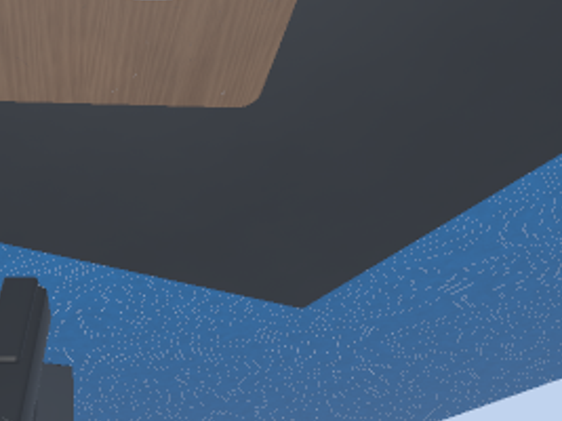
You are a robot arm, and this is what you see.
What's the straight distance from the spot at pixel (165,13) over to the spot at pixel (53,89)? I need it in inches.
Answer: Just about 3.1 inches.
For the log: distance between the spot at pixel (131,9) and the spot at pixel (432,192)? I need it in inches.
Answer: Roughly 11.6 inches.
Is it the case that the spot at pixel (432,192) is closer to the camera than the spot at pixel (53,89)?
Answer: no
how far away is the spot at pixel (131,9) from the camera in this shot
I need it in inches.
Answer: About 11.2 inches.
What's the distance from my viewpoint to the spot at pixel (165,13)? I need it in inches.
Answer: Around 11.5 inches.
